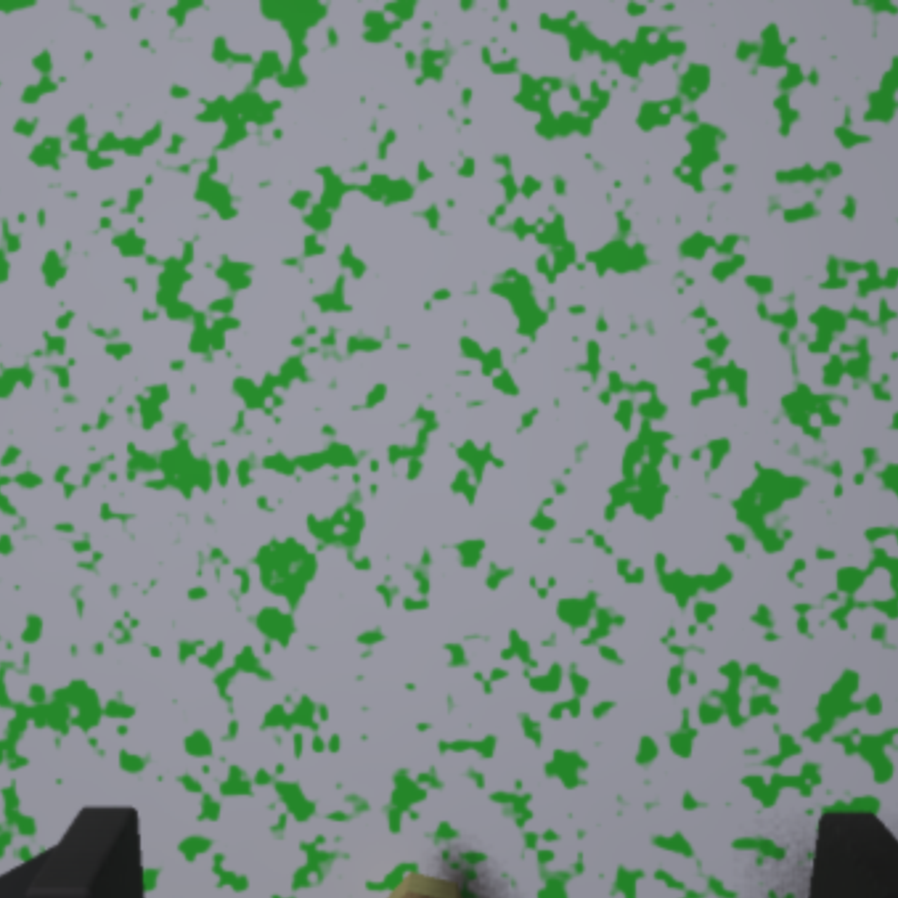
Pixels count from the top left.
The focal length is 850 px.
- Tell me whether the spot at x=1, y=793 or the spot at x=279, y=645 is closer to the end effector's fingertips. Return JSON.
- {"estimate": "spot at x=279, y=645"}
